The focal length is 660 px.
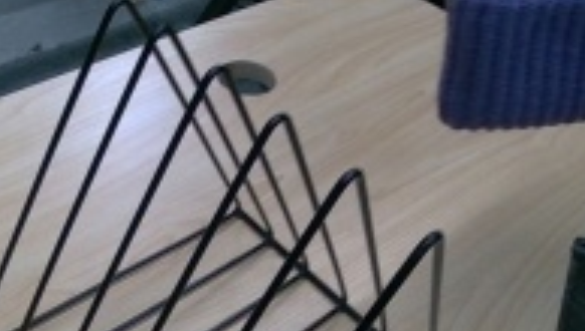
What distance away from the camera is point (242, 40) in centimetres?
58.7

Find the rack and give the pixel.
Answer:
[209, 323]

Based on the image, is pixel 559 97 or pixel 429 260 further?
pixel 429 260

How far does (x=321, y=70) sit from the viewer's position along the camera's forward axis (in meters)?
0.57

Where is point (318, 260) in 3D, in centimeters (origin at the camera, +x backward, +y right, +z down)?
(-40.9, 1.5, 5.9)

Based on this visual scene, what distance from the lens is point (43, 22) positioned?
1608 millimetres

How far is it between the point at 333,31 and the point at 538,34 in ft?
1.19

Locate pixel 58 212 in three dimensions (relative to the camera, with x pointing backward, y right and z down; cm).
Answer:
(-40.0, -14.9, 2.9)

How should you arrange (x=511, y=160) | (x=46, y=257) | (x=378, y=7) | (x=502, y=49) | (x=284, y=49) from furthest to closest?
(x=378, y=7), (x=284, y=49), (x=511, y=160), (x=46, y=257), (x=502, y=49)

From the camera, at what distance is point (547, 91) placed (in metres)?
0.28

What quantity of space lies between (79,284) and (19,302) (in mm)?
35

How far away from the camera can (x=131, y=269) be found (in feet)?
1.23

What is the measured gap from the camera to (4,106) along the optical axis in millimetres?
467

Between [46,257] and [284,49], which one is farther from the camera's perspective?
[284,49]

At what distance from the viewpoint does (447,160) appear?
511 mm

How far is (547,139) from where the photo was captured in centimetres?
55.5

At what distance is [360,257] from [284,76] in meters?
0.20

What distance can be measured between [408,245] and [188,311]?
15.5 cm
